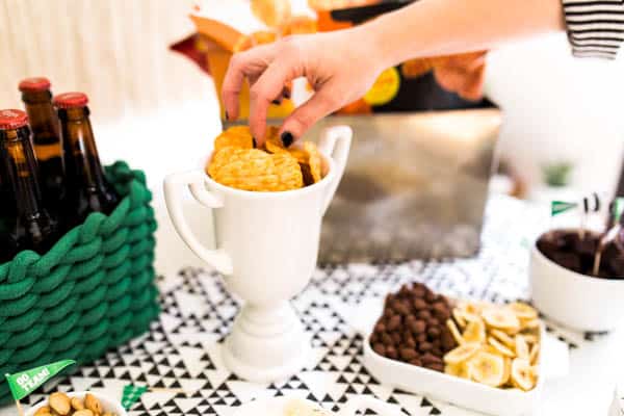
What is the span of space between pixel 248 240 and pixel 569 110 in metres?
1.06

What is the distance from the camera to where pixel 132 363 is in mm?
688

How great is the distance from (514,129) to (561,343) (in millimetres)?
952

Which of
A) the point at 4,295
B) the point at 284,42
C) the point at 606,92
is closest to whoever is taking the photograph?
the point at 4,295

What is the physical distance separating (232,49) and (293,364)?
0.43 meters

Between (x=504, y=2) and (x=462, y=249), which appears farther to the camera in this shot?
(x=462, y=249)

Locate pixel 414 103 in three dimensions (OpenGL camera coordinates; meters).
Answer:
(0.15, 0.16, -0.86)

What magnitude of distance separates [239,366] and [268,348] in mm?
42

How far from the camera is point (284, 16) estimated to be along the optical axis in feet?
2.69

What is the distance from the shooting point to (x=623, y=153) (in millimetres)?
1313

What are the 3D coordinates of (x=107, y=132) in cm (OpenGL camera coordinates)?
(-38, 14, -105)

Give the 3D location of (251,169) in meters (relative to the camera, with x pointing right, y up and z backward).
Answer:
(-0.06, 0.04, -0.57)

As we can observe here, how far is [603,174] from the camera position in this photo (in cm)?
141

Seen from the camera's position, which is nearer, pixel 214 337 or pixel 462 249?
pixel 214 337

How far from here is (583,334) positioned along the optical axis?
2.48ft

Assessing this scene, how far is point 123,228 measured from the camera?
65 cm

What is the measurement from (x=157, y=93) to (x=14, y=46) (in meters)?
0.30

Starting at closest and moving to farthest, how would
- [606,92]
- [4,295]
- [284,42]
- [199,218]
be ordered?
[4,295] → [284,42] → [199,218] → [606,92]

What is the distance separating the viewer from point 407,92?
849 mm

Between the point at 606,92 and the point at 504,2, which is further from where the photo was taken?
the point at 606,92

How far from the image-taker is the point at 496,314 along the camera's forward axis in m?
0.70

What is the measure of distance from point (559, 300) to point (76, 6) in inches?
34.2

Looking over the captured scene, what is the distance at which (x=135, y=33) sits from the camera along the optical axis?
3.46 ft
